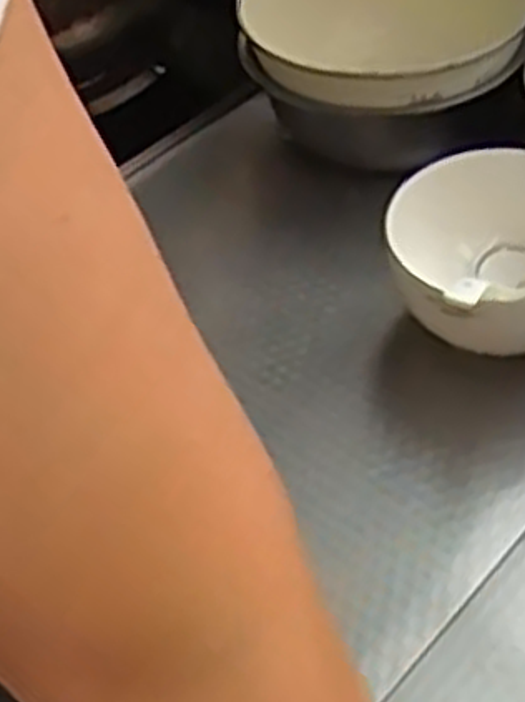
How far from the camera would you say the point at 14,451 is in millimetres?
243

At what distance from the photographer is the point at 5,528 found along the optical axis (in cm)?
25.1

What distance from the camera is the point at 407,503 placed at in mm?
576

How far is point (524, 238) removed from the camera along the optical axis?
64.3 centimetres

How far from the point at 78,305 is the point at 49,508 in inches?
1.79

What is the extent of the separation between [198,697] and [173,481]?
0.185 feet

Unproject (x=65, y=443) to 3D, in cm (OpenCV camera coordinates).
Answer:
(-4.2, 1.9, 24.8)

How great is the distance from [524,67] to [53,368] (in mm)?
501

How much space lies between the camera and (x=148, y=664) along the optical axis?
276 mm

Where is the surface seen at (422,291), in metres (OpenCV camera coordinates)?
(0.084, -0.031, 0.576)

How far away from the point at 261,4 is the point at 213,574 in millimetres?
659

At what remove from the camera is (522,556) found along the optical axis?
1.779 ft

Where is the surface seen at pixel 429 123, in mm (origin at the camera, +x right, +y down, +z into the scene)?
(112, -152, 730)

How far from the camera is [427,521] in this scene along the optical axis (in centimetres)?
56.7

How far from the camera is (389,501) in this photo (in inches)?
22.85

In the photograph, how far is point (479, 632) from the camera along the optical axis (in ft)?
1.712
